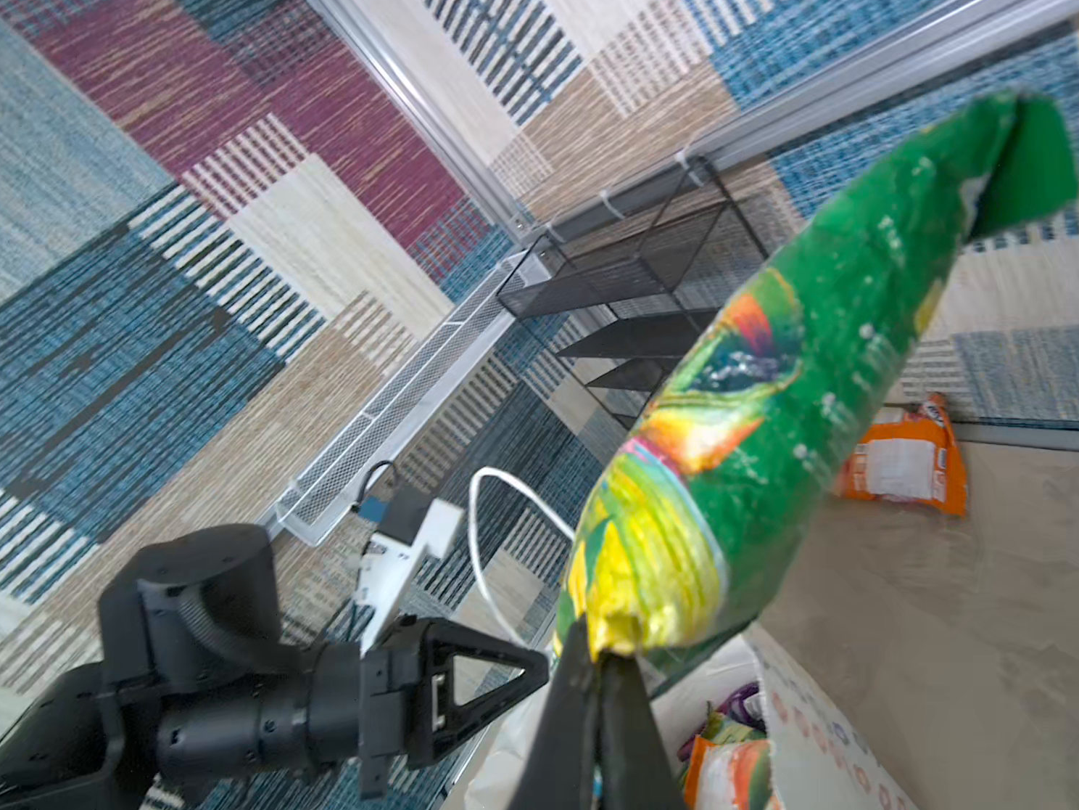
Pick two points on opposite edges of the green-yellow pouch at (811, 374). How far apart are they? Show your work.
Actual size ≈ 3.8 cm
Edge pixels: (723, 308), (871, 420)
Apparent size = √((871 − 723)² + (420 − 308)²) = 186 px
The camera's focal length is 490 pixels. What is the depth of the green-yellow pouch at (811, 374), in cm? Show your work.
Depth = focal length × actual size / apparent size = 490 × 3.8 / 186 = 10.0 cm
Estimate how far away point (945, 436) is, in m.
0.501
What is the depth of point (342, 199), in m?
0.668
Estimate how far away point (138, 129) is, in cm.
55.1
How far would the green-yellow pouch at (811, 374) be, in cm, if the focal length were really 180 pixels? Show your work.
Depth = focal length × actual size / apparent size = 180 × 3.8 / 186 = 3.7 cm
